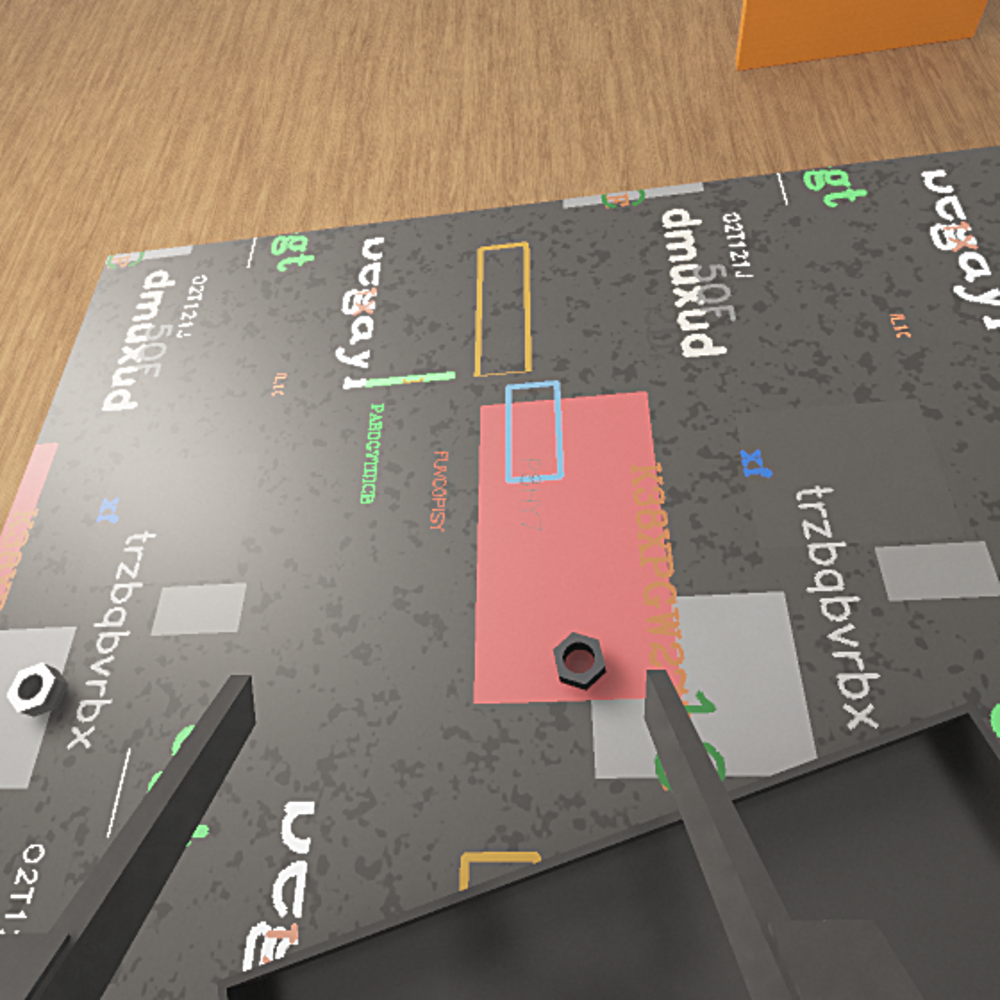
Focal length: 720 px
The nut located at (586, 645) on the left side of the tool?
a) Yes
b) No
b
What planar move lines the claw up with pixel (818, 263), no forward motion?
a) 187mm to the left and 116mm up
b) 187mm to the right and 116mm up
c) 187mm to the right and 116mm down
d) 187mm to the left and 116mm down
b
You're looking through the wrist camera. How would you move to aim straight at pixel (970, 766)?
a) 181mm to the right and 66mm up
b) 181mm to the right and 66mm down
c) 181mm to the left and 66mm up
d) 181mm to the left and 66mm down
b
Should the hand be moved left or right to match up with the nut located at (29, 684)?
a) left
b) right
a
